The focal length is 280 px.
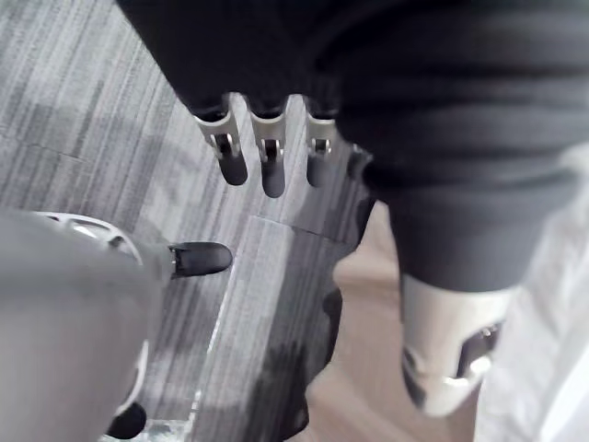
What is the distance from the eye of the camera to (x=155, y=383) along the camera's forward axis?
1.871 ft

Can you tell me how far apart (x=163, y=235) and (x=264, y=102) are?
54.4 centimetres

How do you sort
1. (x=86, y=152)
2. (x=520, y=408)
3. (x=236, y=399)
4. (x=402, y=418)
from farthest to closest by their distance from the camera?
(x=236, y=399) > (x=86, y=152) > (x=402, y=418) > (x=520, y=408)

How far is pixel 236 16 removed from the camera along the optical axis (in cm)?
6.1

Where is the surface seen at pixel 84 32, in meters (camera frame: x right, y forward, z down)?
(-0.423, 0.532, -0.383)

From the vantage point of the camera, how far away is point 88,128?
0.534 meters

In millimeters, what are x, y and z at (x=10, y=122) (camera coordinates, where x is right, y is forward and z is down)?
(-523, 489, -193)

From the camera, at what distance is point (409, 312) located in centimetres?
7.6

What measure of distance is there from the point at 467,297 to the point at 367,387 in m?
0.438

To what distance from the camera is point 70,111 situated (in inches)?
20.60

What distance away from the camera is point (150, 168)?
57.3 cm

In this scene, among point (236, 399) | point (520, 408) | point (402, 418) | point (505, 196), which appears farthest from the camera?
point (236, 399)

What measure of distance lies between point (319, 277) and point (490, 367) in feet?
1.591

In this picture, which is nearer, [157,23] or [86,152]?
[157,23]

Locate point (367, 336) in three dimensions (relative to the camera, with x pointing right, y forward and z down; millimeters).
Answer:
(107, 457, 174)

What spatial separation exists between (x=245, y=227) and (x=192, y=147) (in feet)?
0.681

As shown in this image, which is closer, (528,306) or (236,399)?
(528,306)

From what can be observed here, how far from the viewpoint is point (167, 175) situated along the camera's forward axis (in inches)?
23.00

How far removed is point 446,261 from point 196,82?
88 mm

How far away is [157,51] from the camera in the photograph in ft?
0.253

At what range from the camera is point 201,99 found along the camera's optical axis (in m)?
0.100

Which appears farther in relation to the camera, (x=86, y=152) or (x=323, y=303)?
(x=323, y=303)

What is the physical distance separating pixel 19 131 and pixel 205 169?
0.322m
